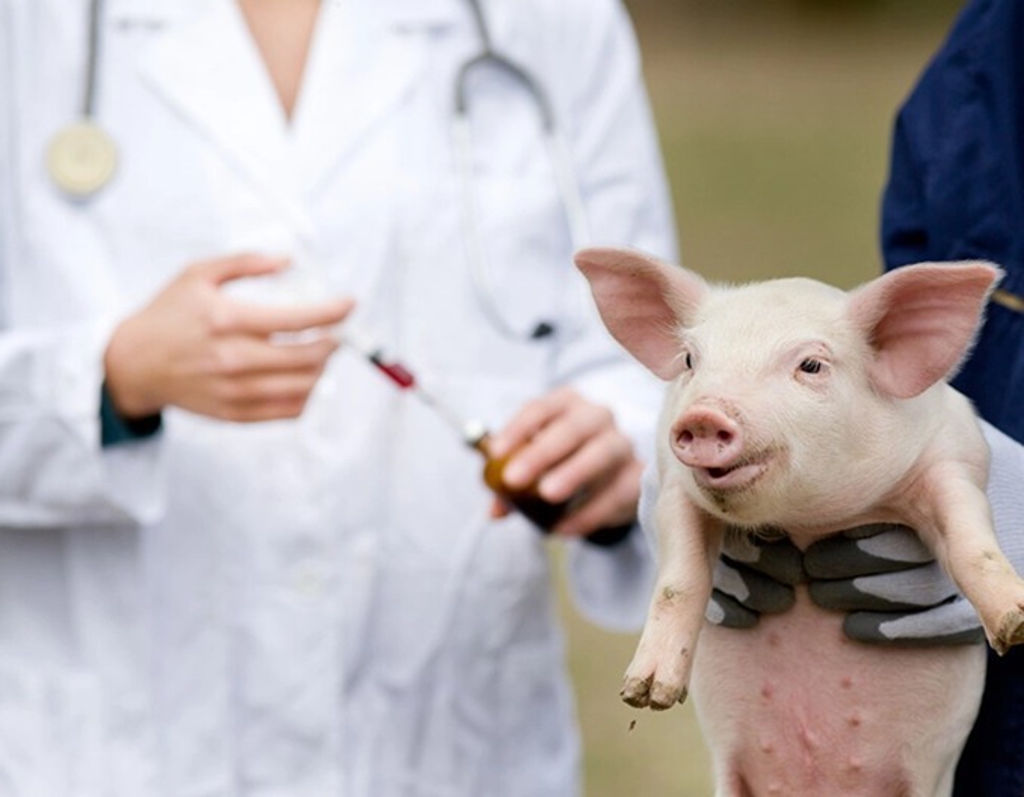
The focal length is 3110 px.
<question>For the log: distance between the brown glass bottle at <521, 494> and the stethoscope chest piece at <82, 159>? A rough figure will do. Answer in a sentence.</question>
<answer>Going straight from the brown glass bottle at <521, 494> to the stethoscope chest piece at <82, 159> covers 0.4 m.</answer>
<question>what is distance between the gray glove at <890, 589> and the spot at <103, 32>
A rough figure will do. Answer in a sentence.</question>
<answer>Measured point to point, the gray glove at <890, 589> and the spot at <103, 32> are 0.9 m apart.</answer>
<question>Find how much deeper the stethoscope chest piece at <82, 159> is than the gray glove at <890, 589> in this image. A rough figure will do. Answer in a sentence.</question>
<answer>Measured from the camera, the stethoscope chest piece at <82, 159> sits behind the gray glove at <890, 589> by 0.6 m.</answer>
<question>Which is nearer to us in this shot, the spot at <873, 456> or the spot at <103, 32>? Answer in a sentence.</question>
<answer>Between the spot at <873, 456> and the spot at <103, 32>, the lens is nearest to the spot at <873, 456>.</answer>
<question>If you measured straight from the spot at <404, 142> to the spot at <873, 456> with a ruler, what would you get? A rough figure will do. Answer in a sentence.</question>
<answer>The direct distance between the spot at <404, 142> and the spot at <873, 456> works out to 0.8 m.</answer>
